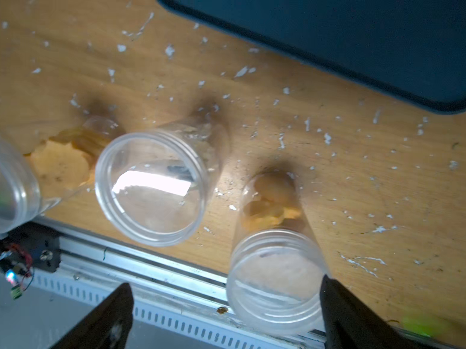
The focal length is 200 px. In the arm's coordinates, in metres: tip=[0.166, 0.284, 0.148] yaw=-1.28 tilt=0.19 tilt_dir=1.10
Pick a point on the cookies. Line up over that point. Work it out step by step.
Cookies: pixel (268, 201)
Where the gripper would land: (244, 182)
Offset right in the picture ≈ 0.024 m
Offset up in the picture ≈ 0.006 m (measured in the arm's xy plane; from this camera angle, the point appears below the landing spot)
Picture right, in the arm's axes = (cos(yaw), sin(yaw)) = (cos(-1.28), sin(-1.28)) = (0.287, -0.958)
Picture up, in the arm's axes = (-sin(yaw), cos(yaw)) = (0.958, 0.287)
Move = offset right × picture right + offset up × picture up = 0.024 × (0.287, -0.958) + 0.006 × (0.958, 0.287) = (0.013, -0.021) m
Goal = tip + move = (0.166, 0.284) + (0.013, -0.021) = (0.179, 0.263) m
Length of the move = √(0.013² + (-0.021)²) = 0.025 m
Lined up to begin with (within 0.02 m)? 0.025 ≥ 0.02, so no
